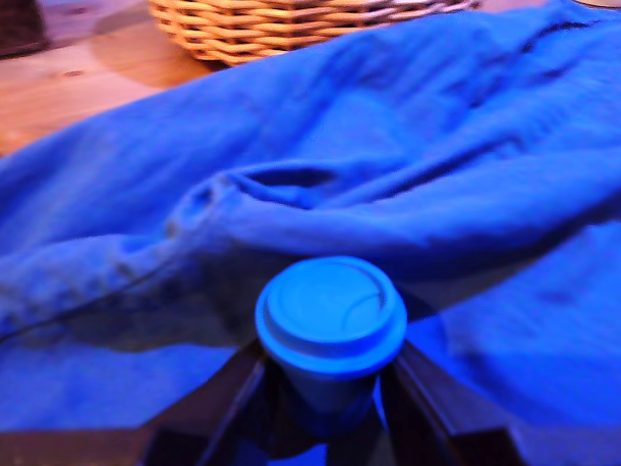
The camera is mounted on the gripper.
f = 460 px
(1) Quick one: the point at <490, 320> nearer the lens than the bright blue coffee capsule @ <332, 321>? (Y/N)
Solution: N
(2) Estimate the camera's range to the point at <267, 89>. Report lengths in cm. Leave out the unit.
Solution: 19.3
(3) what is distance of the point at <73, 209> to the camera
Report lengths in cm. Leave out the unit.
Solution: 14.3
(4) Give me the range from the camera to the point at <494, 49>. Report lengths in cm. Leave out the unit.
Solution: 24.9
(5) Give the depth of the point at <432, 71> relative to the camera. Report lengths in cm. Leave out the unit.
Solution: 23.5
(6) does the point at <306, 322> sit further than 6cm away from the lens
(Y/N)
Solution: Y
